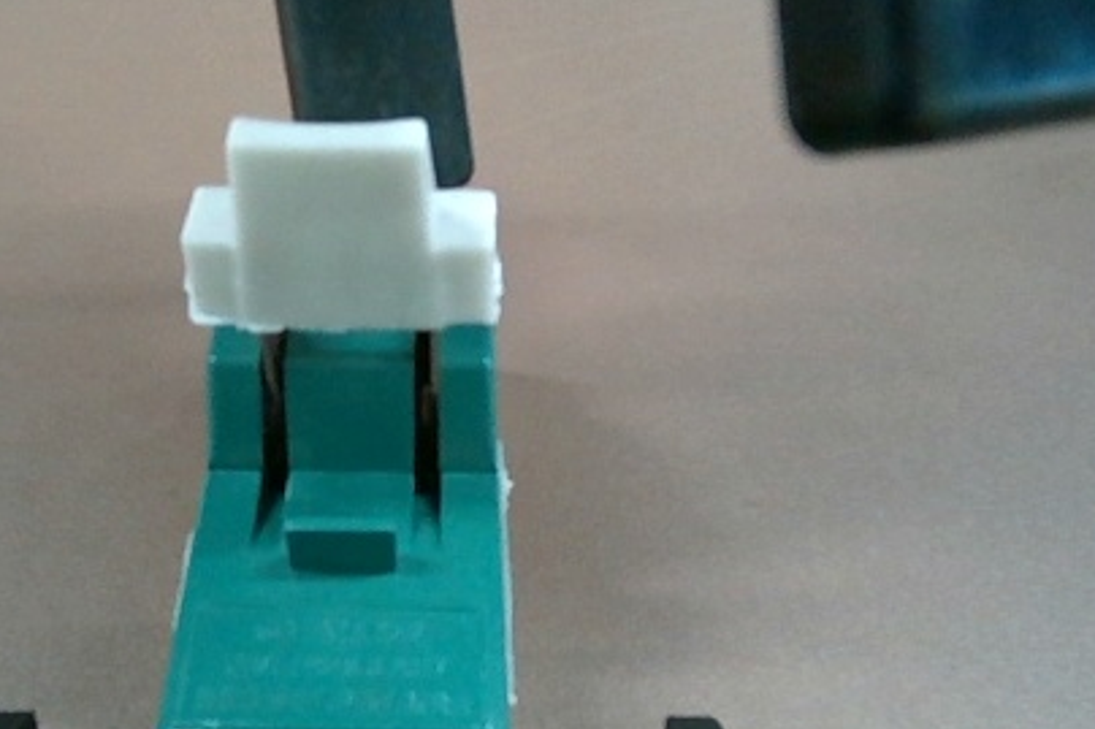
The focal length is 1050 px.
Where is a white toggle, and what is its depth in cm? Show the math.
Pixel: (337, 239)
Opposite edges: (182, 224), (497, 224)
Size in the image = 497 - 182 = 315 px
Physical size: about 4.0 cm
Distance = focal length * physical size / size in the image = 1050 * 4.0 / 315 = 13.3 cm
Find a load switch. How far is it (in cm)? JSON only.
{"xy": [329, 727], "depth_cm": 12.4}
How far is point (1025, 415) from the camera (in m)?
0.199
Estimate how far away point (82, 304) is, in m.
0.223
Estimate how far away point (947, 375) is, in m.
0.207
